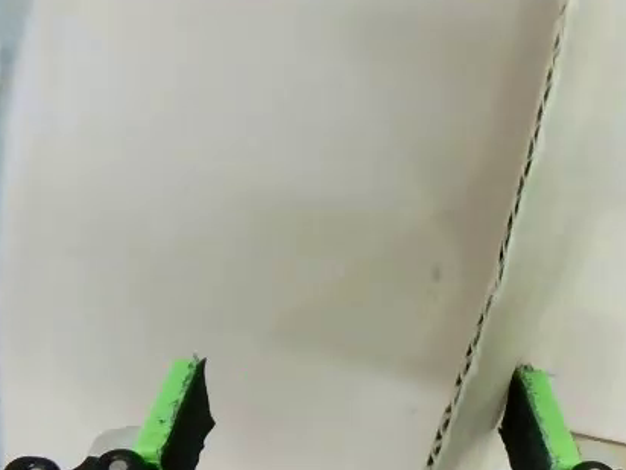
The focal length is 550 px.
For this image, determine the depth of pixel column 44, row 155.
Around 13.9 in.
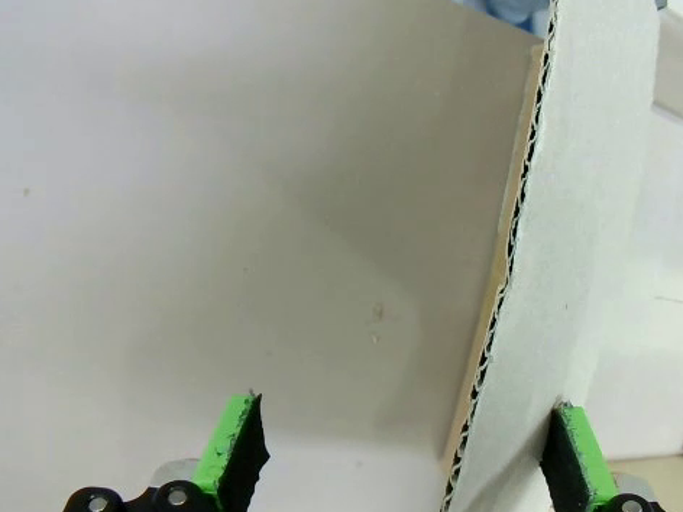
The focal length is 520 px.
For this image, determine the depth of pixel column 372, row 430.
Around 11.3 in.
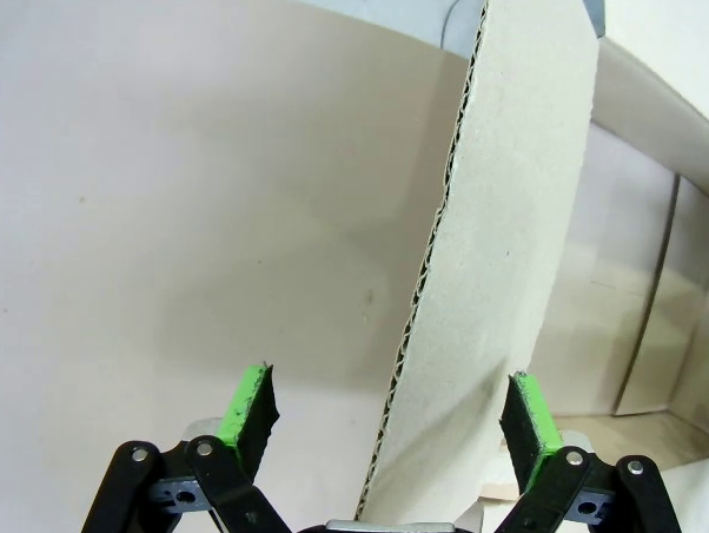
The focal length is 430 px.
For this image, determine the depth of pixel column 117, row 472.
Around 3.2 in.
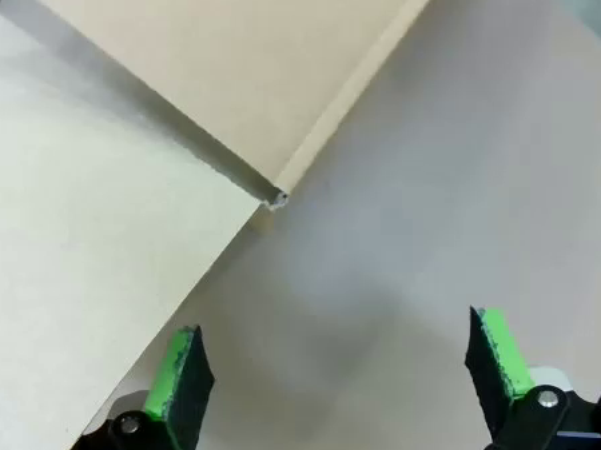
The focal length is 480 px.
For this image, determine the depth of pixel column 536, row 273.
Around 10.6 in.
